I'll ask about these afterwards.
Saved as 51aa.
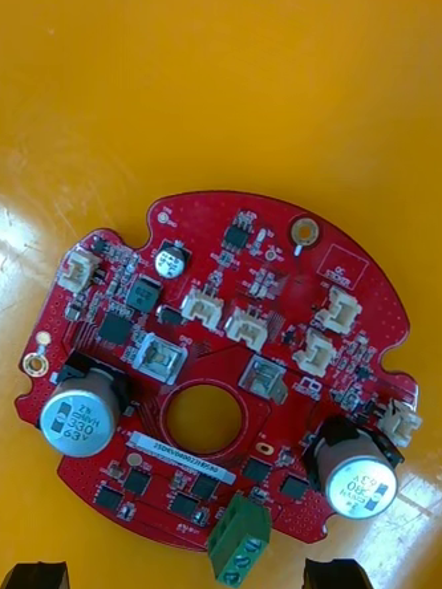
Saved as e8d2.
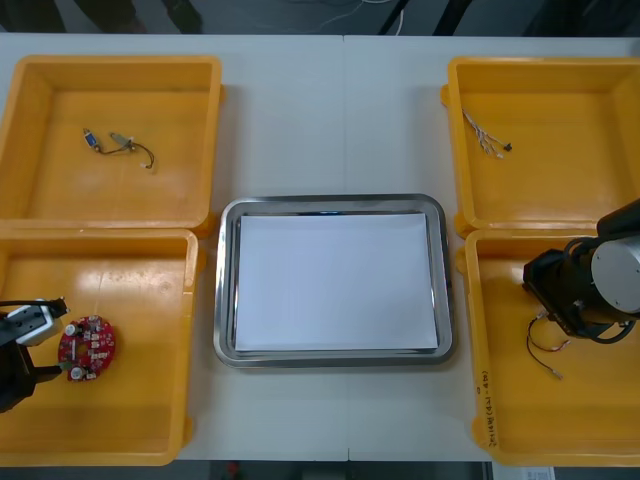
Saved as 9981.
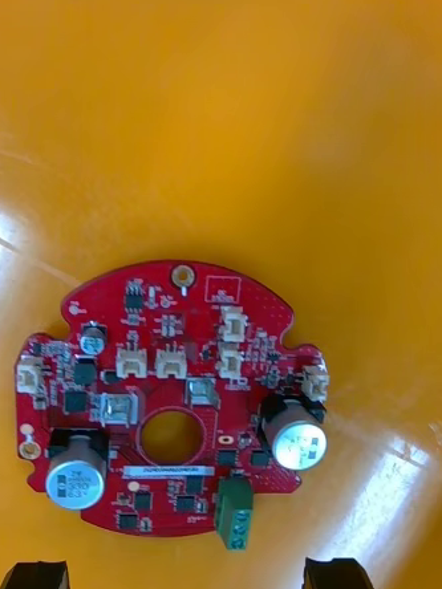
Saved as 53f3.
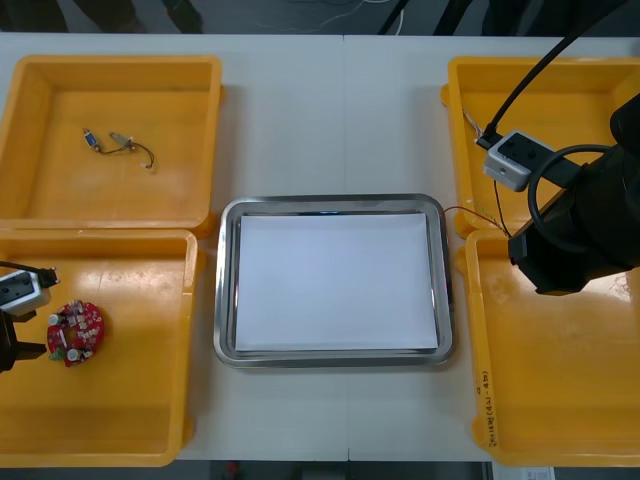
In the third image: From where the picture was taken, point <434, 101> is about 16.6 centimeters away.
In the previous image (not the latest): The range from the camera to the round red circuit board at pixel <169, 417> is 15.8 centimeters.
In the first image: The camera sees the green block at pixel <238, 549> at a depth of 11.6 centimeters.
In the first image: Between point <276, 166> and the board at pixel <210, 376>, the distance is 5.3 centimeters.
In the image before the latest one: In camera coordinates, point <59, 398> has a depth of 14.5 centimeters.
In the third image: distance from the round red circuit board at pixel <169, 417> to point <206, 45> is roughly 10.9 centimeters
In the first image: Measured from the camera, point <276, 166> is 12.9 centimeters away.
